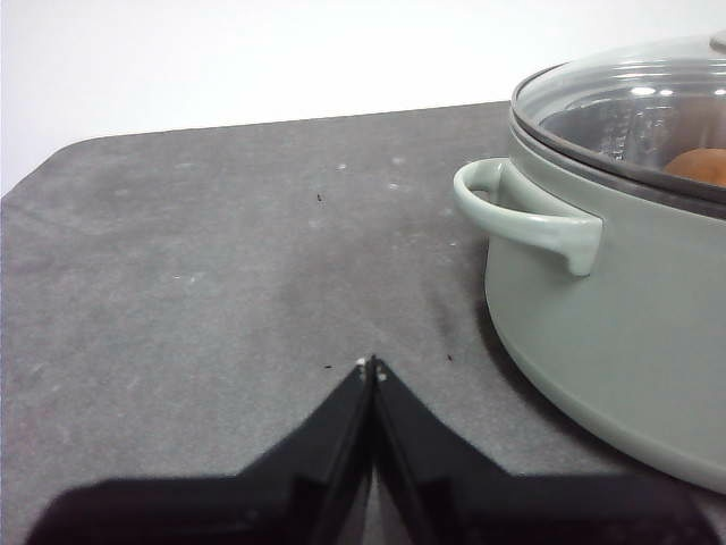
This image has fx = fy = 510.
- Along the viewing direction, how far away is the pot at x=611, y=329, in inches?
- Estimated at 7.8 in.
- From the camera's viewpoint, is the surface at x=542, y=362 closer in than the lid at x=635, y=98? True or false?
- true
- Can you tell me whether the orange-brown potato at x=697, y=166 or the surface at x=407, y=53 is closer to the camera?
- The orange-brown potato at x=697, y=166 sits closer.
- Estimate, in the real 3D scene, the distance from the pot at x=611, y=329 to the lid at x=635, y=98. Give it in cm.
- About 17.9 cm apart.
